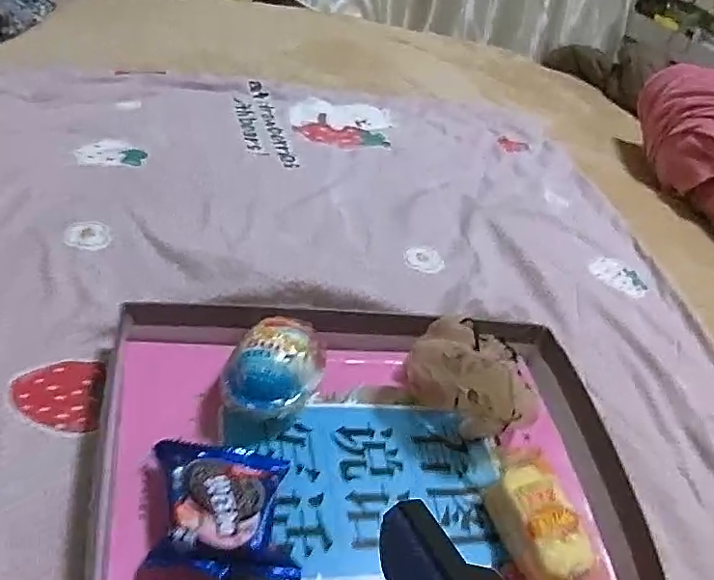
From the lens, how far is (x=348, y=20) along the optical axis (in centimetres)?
138.0

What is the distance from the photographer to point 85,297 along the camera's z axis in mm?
371

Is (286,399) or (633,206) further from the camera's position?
(633,206)

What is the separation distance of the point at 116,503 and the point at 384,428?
0.164 m

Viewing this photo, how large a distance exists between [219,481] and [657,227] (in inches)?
28.71

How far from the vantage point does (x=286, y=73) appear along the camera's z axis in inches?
35.24

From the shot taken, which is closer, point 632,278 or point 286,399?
point 286,399

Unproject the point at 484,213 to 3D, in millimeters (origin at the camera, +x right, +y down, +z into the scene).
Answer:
(133, -77, 597)

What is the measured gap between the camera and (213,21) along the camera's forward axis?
3.748 ft

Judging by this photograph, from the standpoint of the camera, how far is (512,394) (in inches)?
13.33

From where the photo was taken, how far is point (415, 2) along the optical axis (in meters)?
2.419

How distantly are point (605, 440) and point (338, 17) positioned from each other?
4.236ft

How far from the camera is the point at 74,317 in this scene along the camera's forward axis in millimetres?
356

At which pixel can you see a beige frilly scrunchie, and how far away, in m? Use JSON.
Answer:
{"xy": [470, 375], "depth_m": 0.336}

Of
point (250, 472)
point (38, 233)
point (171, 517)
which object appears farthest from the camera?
point (38, 233)

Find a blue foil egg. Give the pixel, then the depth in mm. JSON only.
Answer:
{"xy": [272, 366], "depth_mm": 311}

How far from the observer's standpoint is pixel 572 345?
470mm

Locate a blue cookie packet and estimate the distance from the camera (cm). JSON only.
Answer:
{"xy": [219, 515], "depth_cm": 25.2}

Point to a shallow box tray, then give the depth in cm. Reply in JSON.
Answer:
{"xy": [588, 422], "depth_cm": 37.9}

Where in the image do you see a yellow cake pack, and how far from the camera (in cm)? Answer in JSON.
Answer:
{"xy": [542, 525], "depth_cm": 29.3}

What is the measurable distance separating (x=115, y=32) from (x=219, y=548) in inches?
40.51

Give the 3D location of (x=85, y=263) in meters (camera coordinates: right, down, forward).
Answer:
(-0.192, -0.021, 0.394)
